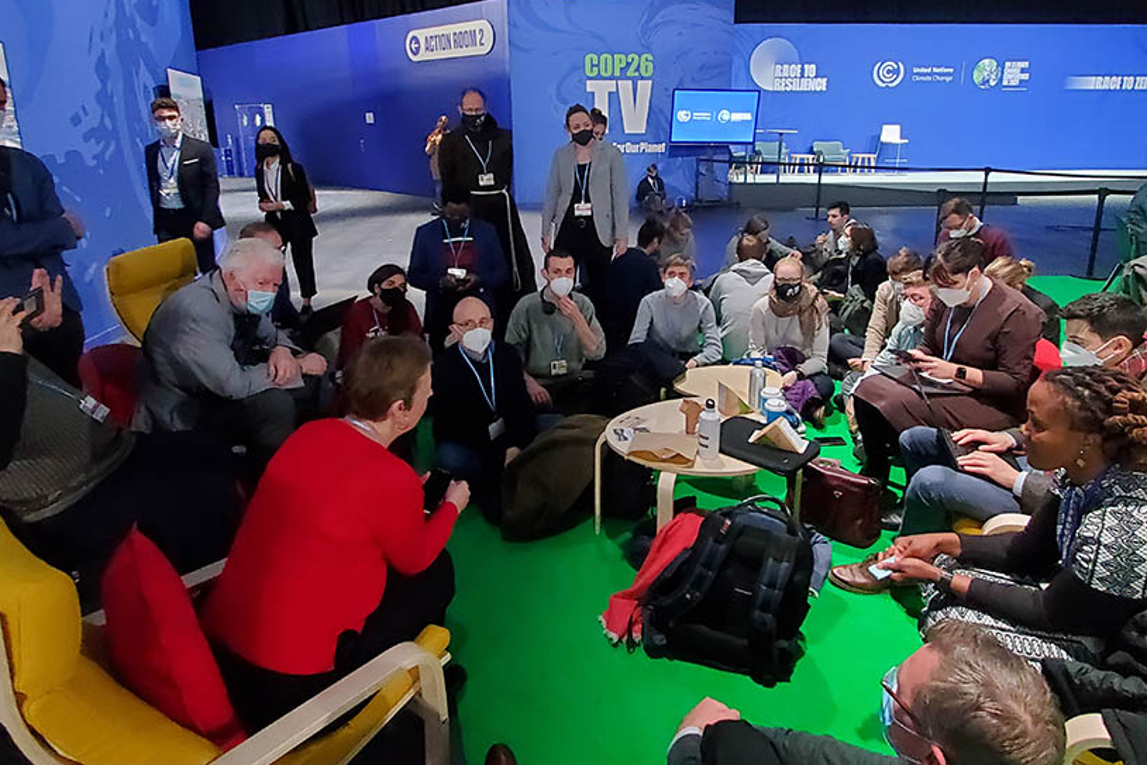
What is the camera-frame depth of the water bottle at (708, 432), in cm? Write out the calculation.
Edge pixels: (710, 399), (706, 458)
Real size across the view ≈ 24.8 cm
Size in pixels = √((710 − 706)² + (458 − 399)²) = 59 px
Focal length ≈ 780 px
Depth = focal length × real size / size in pixels = 780 × 24.8 / 59 = 327.9 cm
